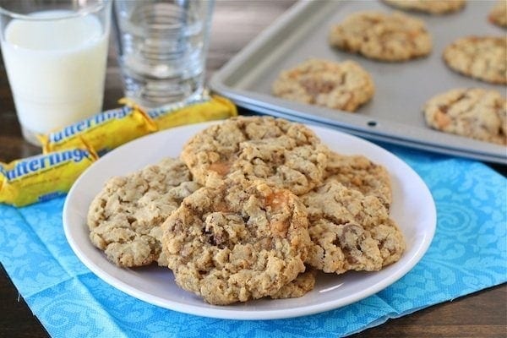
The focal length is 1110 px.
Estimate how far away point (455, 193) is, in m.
0.701
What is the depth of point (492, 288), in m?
0.618
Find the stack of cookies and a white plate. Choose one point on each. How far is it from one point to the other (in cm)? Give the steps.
Stack of cookies: pixel (250, 213), depth ≈ 57.1 cm
White plate: pixel (327, 286), depth ≈ 57.5 cm
Offset in the image plane ≈ 5.5 cm
Depth offset = 57.5 - 57.1 = 0.4 cm
Straight-line distance = sqrt(offset in the image plane^2 + depth offset^2) = sqrt(5.5^2 + 0.4^2) = 5.5 cm
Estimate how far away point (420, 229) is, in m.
0.611
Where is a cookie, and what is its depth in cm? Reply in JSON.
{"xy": [237, 241], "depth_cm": 56.3}
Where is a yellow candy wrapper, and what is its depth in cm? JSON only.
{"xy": [101, 130], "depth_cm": 72.6}
